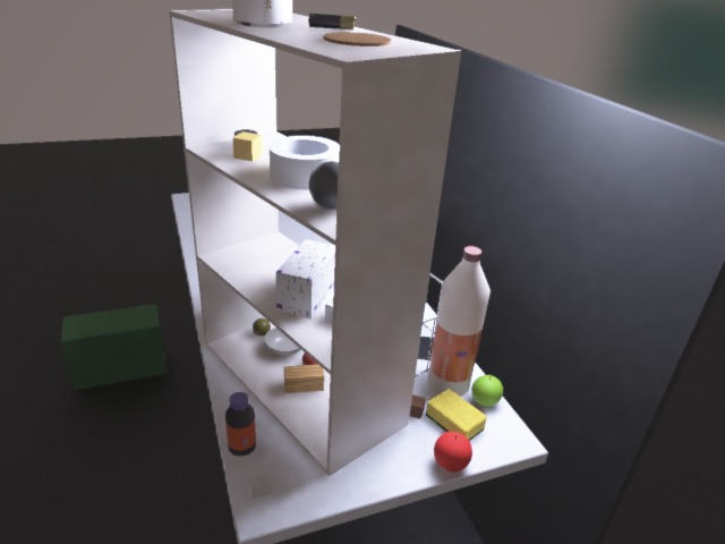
Q1. Work out how far the bottle at pixel (459,325) is from the camera's viewpoint. (Unit: cm)
A1. 101.9 cm

Q2. So which is further, the box at pixel (305,279) or the block at pixel (304,379)?
A2. the block

Q3. Is point (69,457) more in the foreground than point (326,355)?
A3. no

Q4. Quick one: point (472,289) or point (235,343), which is farther out from the camera?
A4. point (235,343)

Q5. How much more remote from the camera is point (708,433) than the cube at pixel (247,146)? (Unit: cm)
A5. 130.8 cm

Q6. Now find how far the cube at pixel (247,146) is from the block at pixel (304,379). (Unit: cm)
A6. 44.6 cm

